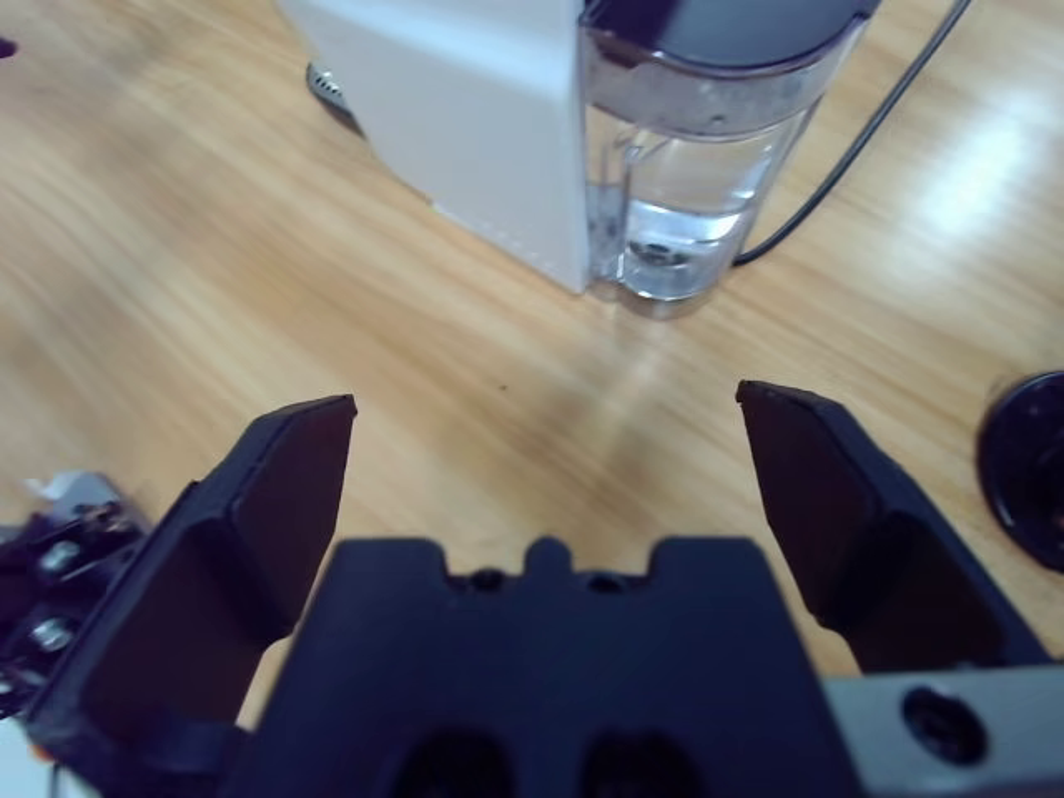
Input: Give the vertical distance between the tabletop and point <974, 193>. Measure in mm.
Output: 0
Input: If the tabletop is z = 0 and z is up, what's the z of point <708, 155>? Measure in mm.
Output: 134
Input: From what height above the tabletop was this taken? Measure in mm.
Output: 283
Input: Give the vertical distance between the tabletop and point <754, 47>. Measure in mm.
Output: 168
